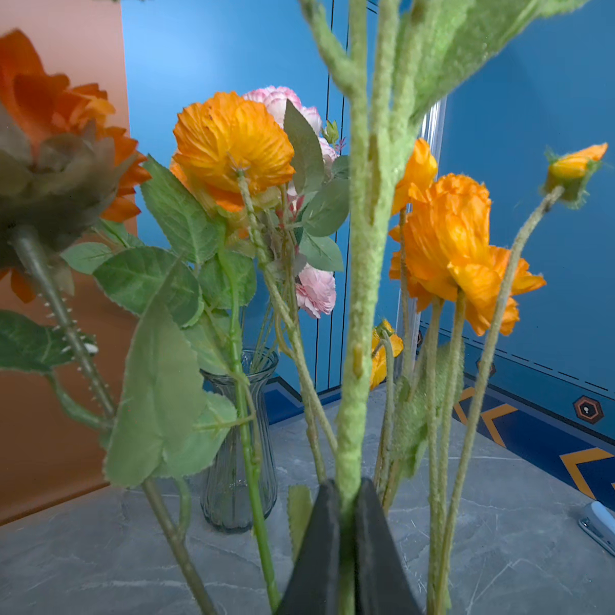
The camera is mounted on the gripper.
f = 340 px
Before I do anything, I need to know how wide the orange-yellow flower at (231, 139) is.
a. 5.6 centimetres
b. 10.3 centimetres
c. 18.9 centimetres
a. 5.6 centimetres
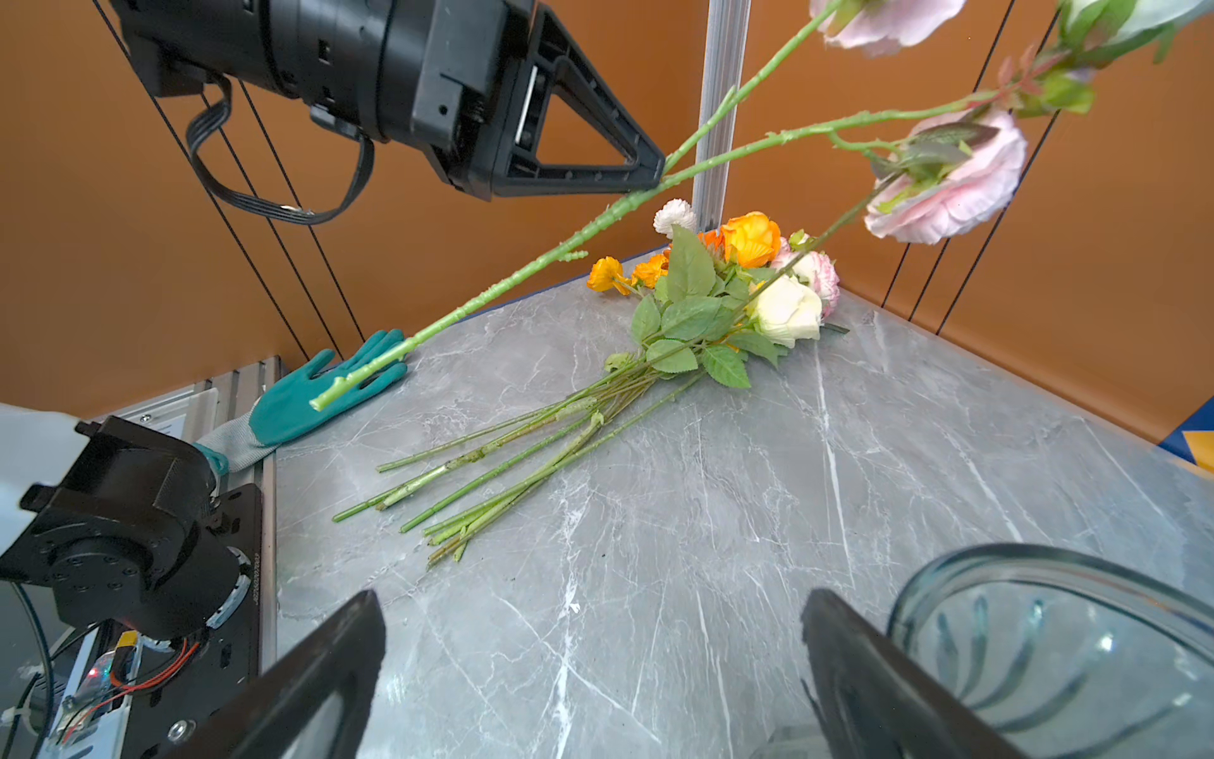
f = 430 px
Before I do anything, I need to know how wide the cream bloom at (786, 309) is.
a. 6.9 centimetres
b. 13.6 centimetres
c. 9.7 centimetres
a. 6.9 centimetres
